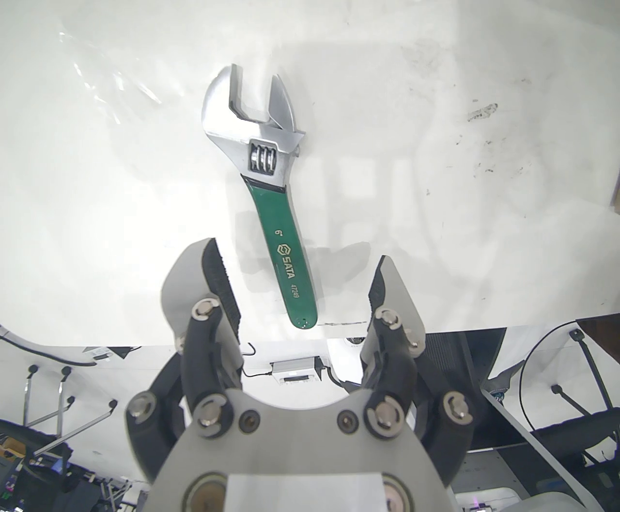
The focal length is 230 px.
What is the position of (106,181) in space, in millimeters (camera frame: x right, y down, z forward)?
(-106, -42, 120)

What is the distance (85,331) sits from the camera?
0.20 m

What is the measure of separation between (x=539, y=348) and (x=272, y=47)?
1772 millimetres

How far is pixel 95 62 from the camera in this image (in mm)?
90

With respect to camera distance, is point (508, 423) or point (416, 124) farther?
point (508, 423)

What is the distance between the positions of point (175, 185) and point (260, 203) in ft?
0.15

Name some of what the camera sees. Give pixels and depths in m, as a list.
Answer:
- green-handled adjustable steel wrench [275, 214]: 0.121 m

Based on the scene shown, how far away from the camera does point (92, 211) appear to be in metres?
0.13

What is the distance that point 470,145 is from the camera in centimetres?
10.3

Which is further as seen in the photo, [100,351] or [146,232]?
[100,351]

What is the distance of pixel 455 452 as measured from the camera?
60mm

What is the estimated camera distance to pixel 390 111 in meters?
0.10

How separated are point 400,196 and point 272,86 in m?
0.08

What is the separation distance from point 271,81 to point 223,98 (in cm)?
2.2

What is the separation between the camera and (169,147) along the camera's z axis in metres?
0.11

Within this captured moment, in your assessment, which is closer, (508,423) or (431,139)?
(431,139)

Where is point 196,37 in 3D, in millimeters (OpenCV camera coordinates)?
(-42, -88, 85)

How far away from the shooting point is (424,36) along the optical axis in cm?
8.2
